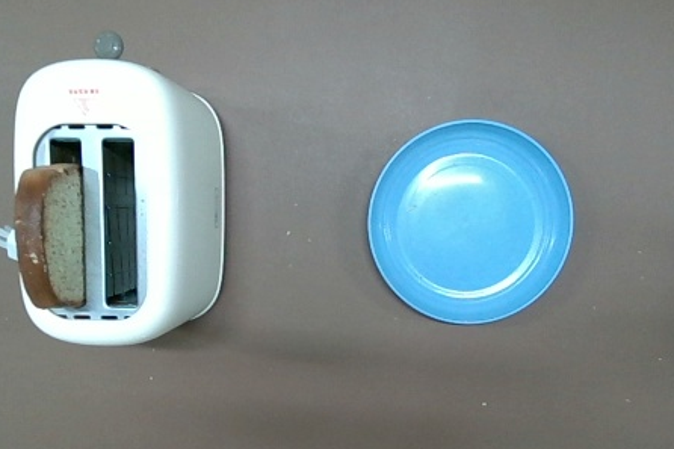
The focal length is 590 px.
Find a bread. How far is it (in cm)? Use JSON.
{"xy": [47, 221], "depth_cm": 39.7}
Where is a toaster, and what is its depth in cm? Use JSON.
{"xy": [142, 136], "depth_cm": 43.9}
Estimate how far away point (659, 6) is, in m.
0.558
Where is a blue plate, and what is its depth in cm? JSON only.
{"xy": [470, 206], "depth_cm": 58.0}
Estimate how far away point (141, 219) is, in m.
0.443
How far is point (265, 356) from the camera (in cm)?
61.5
